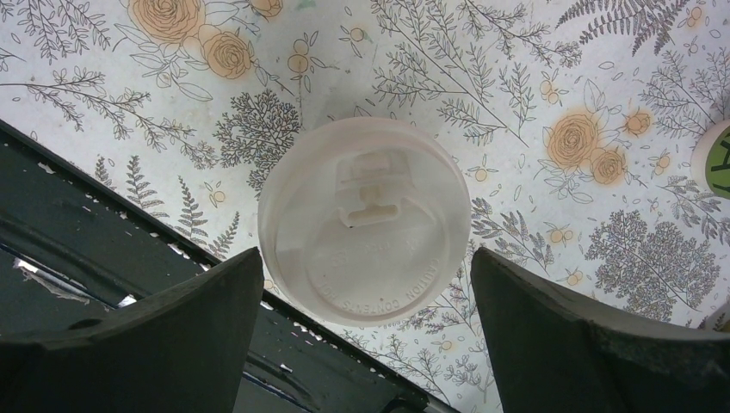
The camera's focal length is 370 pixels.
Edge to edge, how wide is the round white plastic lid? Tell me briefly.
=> 8.2 centimetres, roughly.
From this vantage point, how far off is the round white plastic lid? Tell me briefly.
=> Around 13.7 centimetres.
